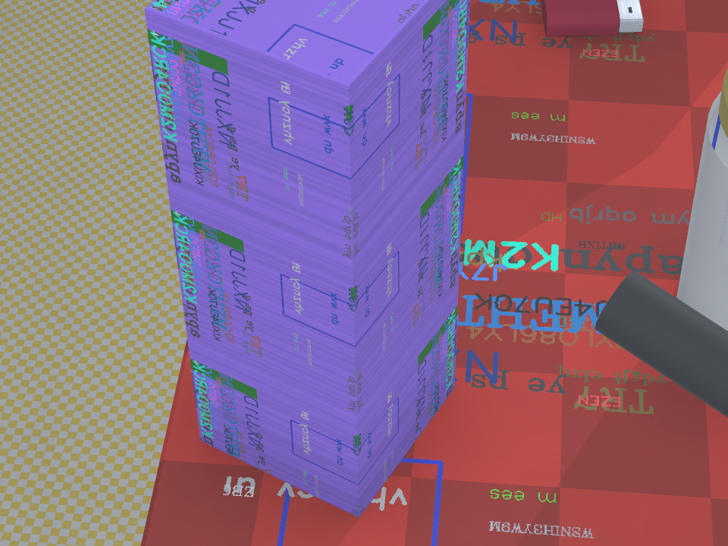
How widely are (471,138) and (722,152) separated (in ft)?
0.61

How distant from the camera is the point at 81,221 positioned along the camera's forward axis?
184.8 cm

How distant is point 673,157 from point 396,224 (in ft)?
0.82

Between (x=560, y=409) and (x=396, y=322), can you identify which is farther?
(x=560, y=409)

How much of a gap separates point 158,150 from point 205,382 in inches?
51.96

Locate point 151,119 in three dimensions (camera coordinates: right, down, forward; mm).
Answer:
(-243, -175, 1962)

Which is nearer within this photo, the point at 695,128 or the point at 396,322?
the point at 396,322

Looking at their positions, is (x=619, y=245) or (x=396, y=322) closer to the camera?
(x=396, y=322)

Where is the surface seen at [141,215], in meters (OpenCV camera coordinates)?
(-0.240, -0.062, 1.853)

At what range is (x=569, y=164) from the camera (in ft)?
2.51

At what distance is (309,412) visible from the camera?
605mm

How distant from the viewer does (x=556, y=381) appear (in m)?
0.68

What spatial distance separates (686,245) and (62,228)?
1260mm

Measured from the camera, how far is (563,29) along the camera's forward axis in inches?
32.34

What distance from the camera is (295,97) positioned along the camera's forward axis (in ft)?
1.64

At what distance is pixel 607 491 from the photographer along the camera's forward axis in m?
0.64

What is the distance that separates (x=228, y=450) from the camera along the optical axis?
25.66 inches
